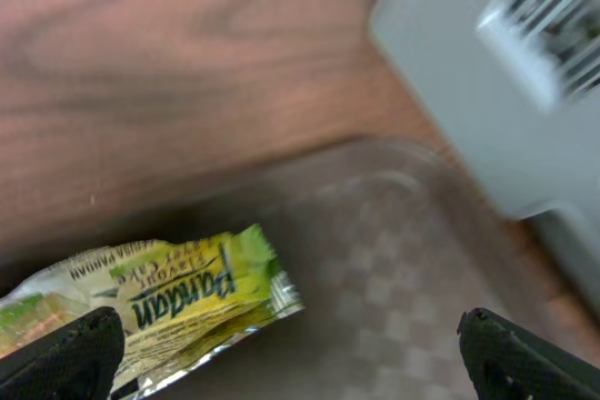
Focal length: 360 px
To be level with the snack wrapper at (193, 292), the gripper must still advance 3.6 cm.
